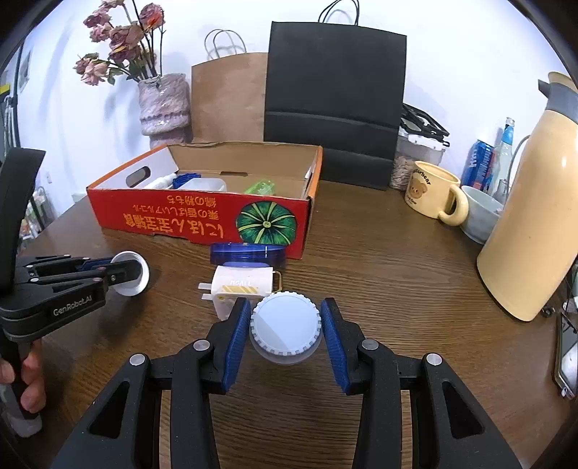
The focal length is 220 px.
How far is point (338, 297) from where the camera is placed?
191 mm

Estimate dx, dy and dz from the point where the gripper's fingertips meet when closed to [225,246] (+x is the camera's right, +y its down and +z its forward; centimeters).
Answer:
(-4.7, -3.5, 3.8)

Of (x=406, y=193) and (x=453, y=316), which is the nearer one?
(x=453, y=316)

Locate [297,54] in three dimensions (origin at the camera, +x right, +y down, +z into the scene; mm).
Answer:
(21, -338, 285)

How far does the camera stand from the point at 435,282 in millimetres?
206

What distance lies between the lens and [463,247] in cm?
26.1

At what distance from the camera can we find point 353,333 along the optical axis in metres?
0.08

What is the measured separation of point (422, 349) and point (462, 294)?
0.339 ft

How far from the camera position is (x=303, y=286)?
0.660 ft

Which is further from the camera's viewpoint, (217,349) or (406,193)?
(406,193)

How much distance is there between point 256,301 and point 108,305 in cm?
15.8

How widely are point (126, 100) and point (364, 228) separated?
0.79 meters

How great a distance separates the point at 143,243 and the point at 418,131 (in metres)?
0.47

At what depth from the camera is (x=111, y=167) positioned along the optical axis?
2.072 ft

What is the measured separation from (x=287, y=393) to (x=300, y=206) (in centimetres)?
14.6

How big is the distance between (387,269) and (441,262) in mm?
90

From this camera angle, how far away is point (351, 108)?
326 mm

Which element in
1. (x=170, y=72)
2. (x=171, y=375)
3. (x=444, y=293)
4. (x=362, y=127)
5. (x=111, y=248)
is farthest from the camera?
(x=170, y=72)

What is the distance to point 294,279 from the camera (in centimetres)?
20.7

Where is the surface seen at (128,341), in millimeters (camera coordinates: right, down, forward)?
(-130, 80, 137)

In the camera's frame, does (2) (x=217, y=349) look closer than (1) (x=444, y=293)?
Yes

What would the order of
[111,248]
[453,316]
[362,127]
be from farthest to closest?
1. [362,127]
2. [111,248]
3. [453,316]

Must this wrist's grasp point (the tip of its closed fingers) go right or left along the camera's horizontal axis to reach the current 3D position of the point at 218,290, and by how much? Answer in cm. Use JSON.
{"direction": "left", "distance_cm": 4.6}

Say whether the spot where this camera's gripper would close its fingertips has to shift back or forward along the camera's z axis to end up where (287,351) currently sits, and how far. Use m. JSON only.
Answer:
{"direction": "back", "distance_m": 0.032}

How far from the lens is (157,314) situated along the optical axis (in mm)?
163

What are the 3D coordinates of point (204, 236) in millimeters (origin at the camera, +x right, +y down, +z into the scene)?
(-88, -9, 231)

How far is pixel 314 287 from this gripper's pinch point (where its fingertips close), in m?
0.07
